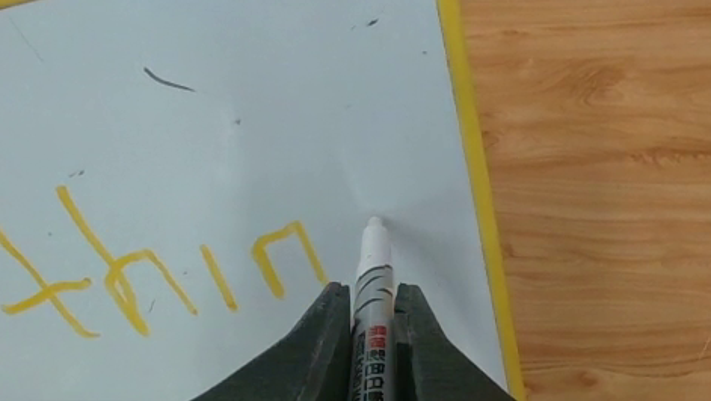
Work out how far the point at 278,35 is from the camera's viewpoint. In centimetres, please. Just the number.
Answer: 17.7
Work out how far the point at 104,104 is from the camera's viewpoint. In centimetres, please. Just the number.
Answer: 18.2
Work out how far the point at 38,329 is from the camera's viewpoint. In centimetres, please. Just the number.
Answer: 21.1
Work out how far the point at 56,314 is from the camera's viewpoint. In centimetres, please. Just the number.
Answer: 20.9
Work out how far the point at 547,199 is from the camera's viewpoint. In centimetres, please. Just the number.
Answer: 37.7
